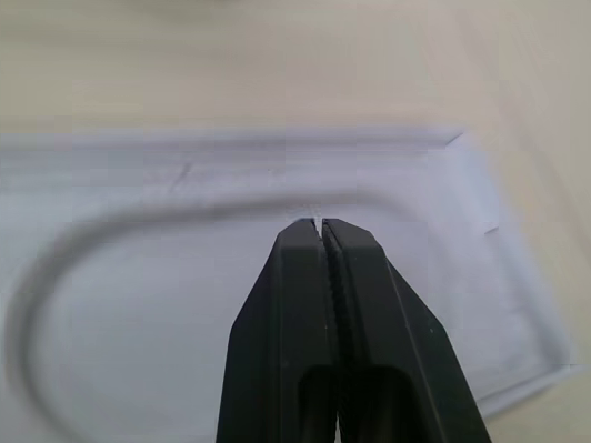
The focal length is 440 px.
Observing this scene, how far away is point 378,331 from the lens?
62 millimetres

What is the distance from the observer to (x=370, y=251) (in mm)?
75

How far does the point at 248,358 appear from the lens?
6.2 cm

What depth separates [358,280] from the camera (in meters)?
0.069

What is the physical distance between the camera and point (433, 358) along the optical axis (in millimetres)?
61

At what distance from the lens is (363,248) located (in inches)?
2.98

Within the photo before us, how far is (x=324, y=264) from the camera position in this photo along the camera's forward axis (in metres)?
0.075

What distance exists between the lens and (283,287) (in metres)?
0.068
